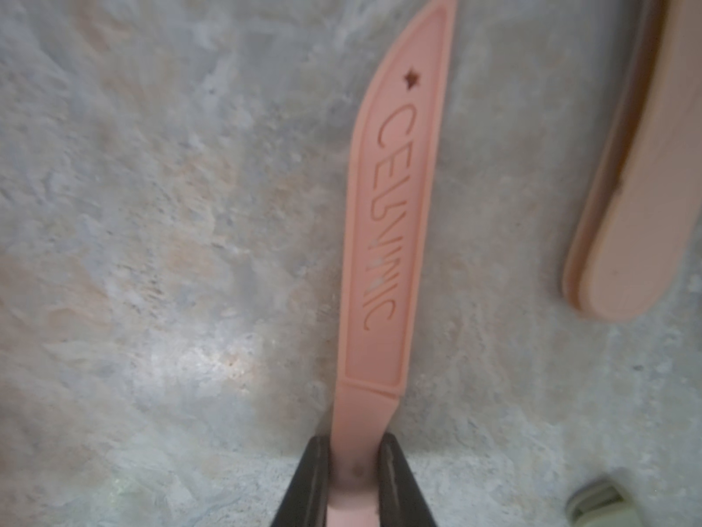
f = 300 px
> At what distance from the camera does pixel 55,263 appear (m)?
0.079 m
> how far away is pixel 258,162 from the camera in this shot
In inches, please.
2.9 in
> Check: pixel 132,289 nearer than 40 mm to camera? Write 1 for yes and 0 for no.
0
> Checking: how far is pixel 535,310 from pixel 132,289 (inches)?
4.5 in
